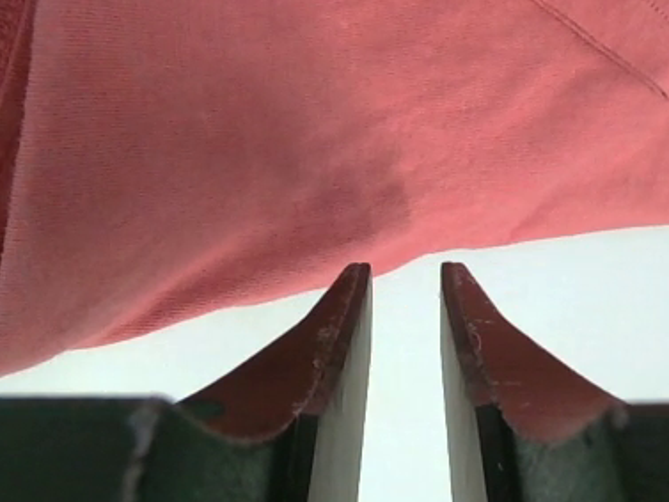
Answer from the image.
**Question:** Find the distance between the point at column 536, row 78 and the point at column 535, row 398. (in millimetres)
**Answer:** About 115 mm

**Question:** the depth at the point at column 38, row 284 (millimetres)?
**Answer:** About 129 mm

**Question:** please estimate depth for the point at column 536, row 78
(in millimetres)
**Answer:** About 172 mm

